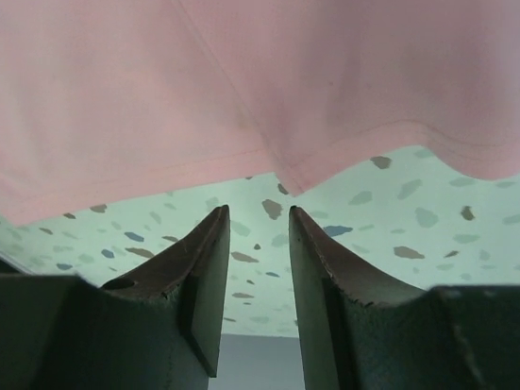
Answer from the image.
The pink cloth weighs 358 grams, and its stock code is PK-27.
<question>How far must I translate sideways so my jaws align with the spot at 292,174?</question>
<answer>right by 18 millimetres</answer>
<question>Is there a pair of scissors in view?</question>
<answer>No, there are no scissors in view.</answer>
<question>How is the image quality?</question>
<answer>Soft, slightly blurry and low in detail.</answer>
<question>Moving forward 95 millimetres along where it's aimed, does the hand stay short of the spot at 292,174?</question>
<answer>no</answer>
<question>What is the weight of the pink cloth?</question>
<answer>The pink cloth weighs 358 grams.</answer>
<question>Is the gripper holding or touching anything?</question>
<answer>No, the gripper's jaws are open and nothing is held between them.</answer>
